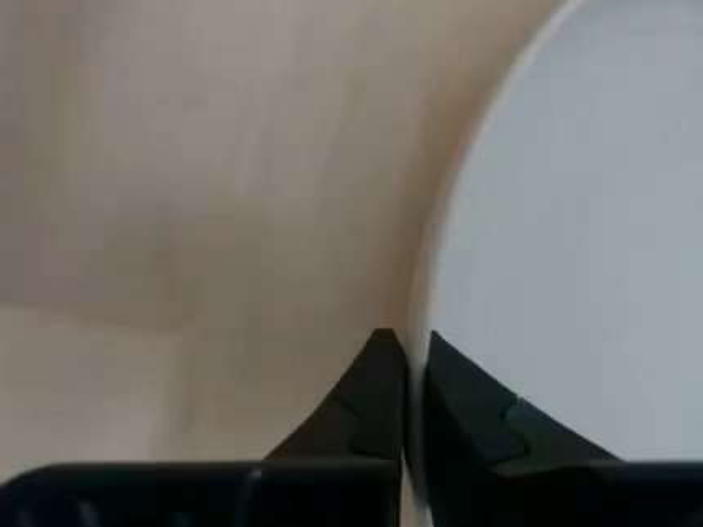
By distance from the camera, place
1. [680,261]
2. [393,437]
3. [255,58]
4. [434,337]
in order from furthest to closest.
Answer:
1. [680,261]
2. [255,58]
3. [434,337]
4. [393,437]

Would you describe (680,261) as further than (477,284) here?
Yes

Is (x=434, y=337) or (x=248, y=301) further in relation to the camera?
(x=248, y=301)

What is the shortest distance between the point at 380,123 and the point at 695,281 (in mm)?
106

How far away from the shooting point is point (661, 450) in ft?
0.51

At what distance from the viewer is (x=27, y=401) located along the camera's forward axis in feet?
0.37

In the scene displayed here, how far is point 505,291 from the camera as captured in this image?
133mm

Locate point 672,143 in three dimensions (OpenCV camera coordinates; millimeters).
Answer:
(90, -34, 145)

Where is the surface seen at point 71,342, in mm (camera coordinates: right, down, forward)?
(-60, 17, 115)

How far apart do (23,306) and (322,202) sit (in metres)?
0.07

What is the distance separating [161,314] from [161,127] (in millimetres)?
42

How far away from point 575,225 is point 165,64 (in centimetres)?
10.9

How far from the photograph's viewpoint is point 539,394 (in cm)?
13.9

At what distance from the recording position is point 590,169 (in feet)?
0.45

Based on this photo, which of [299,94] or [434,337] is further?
[299,94]

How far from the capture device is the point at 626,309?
0.488 feet

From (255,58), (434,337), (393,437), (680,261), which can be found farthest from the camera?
(680,261)

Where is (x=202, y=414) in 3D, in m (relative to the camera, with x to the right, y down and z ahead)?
(-0.034, 0.035, 0.123)

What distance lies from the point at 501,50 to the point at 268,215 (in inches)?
3.05

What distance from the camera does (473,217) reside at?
12.7cm

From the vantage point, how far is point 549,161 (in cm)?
13.3

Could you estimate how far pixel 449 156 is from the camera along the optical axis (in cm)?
13.8

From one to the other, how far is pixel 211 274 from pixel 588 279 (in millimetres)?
99
